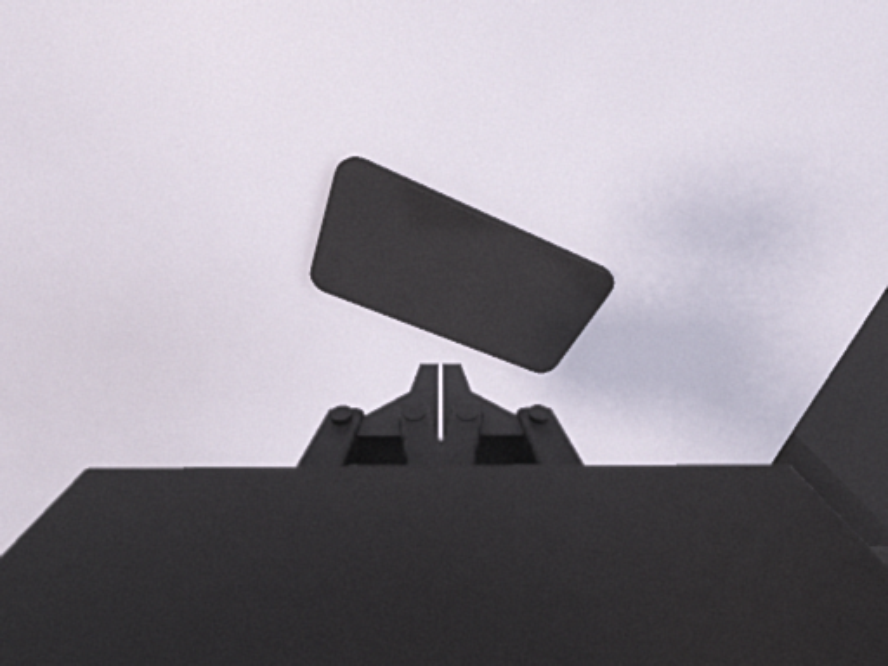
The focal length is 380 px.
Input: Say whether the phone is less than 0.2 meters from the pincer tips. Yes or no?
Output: Yes.
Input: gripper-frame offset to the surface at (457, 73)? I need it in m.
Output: Right: 0.007 meters; up: 0.079 meters; forward: 0.110 meters.
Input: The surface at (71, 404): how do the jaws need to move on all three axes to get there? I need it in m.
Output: Left: 0.261 meters; down: 0.114 meters; forward: 0.126 meters.
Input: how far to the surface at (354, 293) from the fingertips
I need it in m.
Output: ~0.116 meters.
